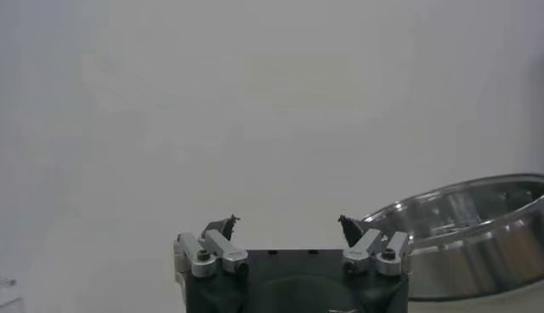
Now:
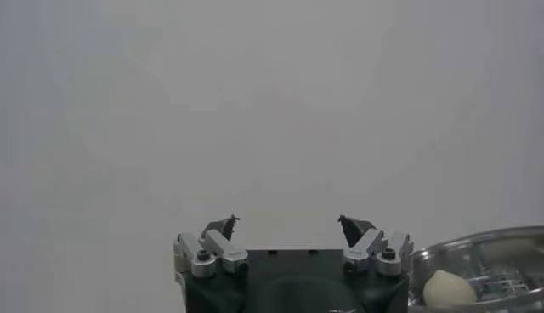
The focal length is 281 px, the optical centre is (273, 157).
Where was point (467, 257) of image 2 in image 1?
[437, 208]
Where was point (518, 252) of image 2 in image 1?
[481, 200]
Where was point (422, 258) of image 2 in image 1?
[395, 210]
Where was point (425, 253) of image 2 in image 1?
[398, 206]
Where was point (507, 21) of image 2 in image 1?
out of view
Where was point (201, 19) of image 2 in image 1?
out of view
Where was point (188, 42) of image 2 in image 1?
out of view
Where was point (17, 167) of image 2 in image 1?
out of view
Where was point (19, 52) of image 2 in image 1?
out of view
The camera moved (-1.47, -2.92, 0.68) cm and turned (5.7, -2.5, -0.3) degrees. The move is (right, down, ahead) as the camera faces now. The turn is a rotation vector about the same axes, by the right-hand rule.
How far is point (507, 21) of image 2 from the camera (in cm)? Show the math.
In image 1: out of view, so can't triangulate
Estimated depth ≈ 63.2 cm
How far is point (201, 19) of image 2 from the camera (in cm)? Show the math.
In image 1: out of view, so can't triangulate
Estimated depth ≈ 61.4 cm
